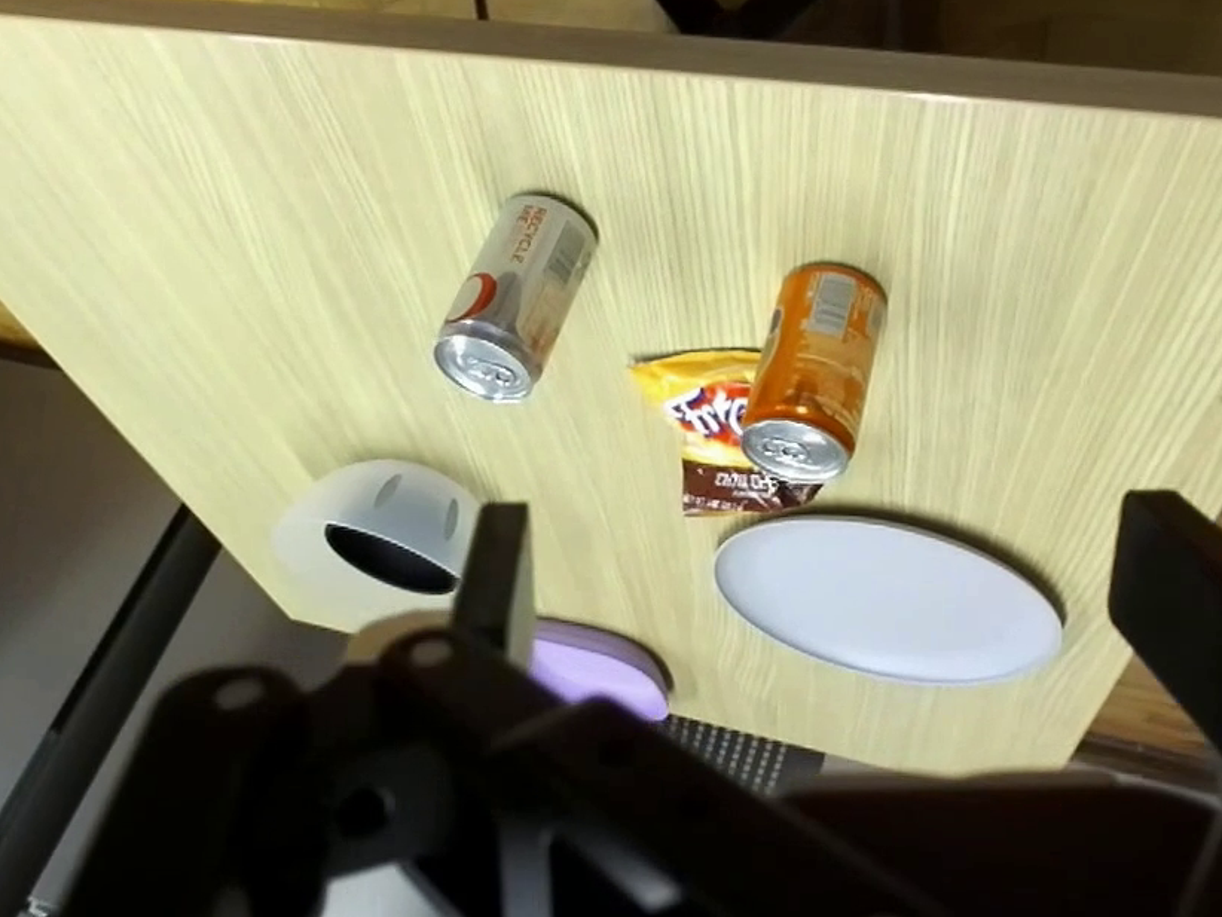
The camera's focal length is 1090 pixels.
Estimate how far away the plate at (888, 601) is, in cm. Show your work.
True span ≈ 25.1 cm
Edge pixels: (717, 551), (1062, 637)
Apparent span = √((1062 - 717)² + (637 - 551)²) = 356 px
Distance from the camera = focal length · true span / apparent span = 1090 · 25.1 / 356 = 76.9 cm
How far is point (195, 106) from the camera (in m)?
0.587
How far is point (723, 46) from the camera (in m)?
0.481
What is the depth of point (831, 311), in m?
0.524
